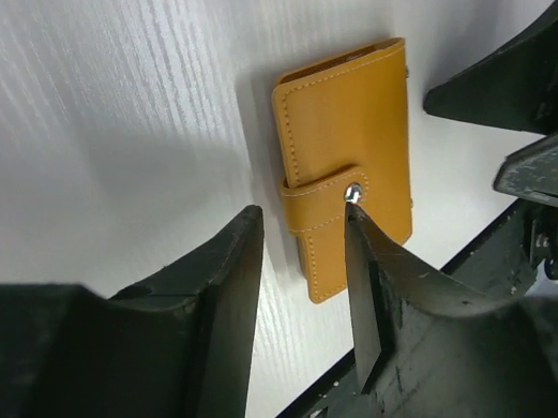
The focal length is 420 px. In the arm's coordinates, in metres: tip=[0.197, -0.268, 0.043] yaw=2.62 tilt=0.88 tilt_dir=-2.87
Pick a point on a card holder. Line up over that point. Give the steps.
Card holder: pixel (341, 109)
Where the gripper would land: (253, 191)
Error right in the image ≈ 0.033 m
Error up in the image ≈ 0.031 m
Image right, in the arm's axes = (cos(yaw), sin(yaw)) = (cos(2.62), sin(2.62)) = (-0.867, 0.498)
Image up, in the arm's axes = (-sin(yaw), cos(yaw)) = (-0.498, -0.867)
Move = error right × image right + error up × image up = 0.033 × (-0.867, 0.498) + 0.031 × (-0.498, -0.867) = (-0.044, -0.010) m
New position = tip + move = (0.197, -0.268) + (-0.044, -0.010) = (0.153, -0.278) m
Length of the move = √((-0.044)² + (-0.010)²) = 0.045 m
Lined up before moving (within 0.02 m)? 0.045 ≥ 0.02, so no
